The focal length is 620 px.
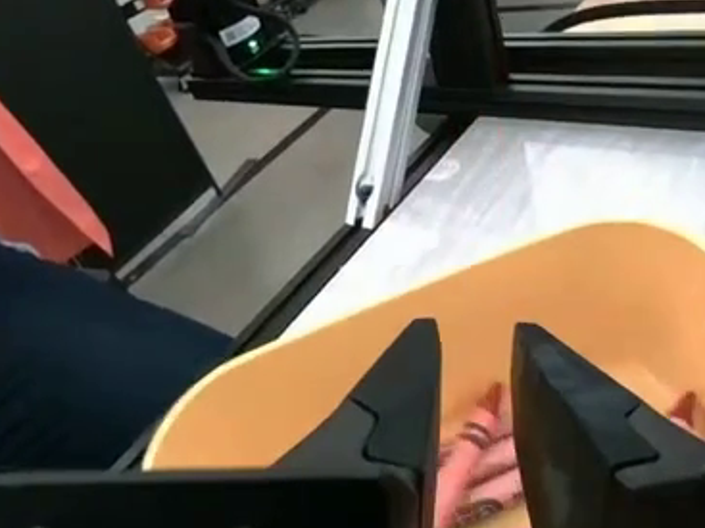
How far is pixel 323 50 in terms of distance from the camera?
470 mm

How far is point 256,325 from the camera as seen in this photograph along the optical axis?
0.28 metres

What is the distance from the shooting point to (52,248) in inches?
64.32

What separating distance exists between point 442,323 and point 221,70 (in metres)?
0.37

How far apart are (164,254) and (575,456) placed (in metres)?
1.84

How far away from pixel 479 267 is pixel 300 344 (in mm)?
55

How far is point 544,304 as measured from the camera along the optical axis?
0.616 feet

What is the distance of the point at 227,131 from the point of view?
230.3cm

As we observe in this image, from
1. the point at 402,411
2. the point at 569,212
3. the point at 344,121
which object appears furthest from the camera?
the point at 344,121

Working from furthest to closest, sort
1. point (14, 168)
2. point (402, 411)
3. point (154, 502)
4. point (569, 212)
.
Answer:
point (14, 168), point (569, 212), point (402, 411), point (154, 502)

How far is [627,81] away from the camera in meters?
0.32

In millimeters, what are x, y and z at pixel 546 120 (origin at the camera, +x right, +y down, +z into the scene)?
(107, -79, 331)

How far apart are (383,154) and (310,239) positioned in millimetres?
1330

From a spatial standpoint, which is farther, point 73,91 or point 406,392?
point 73,91

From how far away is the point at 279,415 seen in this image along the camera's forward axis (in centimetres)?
18.3

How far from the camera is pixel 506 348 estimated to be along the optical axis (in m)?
0.09

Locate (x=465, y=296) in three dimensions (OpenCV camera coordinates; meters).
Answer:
(0.034, 0.010, 0.181)

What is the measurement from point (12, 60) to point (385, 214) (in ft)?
5.33

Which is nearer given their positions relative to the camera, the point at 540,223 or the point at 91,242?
the point at 540,223

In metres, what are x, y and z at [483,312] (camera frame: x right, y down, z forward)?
(0.040, 0.014, 0.185)

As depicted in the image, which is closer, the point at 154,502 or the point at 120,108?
the point at 154,502

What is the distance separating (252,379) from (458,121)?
23.0 cm

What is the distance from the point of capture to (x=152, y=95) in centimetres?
187.3
